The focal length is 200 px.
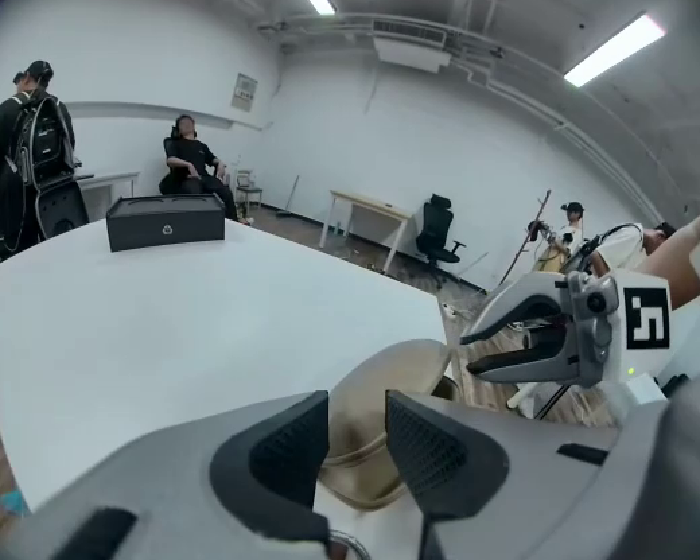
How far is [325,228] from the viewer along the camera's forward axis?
2598 millimetres

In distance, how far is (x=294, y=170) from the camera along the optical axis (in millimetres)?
3372

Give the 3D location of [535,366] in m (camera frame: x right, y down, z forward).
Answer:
(0.147, 0.067, 0.119)

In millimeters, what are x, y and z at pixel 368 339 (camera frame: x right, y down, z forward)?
(27, 88, 290)

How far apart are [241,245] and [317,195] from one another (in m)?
3.32

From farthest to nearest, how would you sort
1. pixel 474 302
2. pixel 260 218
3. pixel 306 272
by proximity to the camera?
pixel 260 218
pixel 474 302
pixel 306 272

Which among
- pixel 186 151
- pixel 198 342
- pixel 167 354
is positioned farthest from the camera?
pixel 186 151

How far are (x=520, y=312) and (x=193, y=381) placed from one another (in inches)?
11.96

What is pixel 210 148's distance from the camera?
249.6 cm

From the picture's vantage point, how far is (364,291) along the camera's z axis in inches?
15.86

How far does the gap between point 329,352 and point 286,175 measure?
12.951 ft

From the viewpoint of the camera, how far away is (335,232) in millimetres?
3447

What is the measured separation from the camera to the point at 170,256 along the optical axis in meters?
0.30

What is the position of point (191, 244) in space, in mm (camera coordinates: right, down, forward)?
(-324, -77, 357)

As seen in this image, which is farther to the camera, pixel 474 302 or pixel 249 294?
pixel 474 302

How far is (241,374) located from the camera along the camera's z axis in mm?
184

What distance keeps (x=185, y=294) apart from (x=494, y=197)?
11.502 ft

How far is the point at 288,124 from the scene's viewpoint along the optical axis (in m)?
3.09

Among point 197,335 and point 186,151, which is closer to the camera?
point 197,335

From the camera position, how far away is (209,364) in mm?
179

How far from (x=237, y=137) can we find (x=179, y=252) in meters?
3.79

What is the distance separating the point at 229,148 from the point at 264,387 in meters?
3.98

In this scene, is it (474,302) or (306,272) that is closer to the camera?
(306,272)
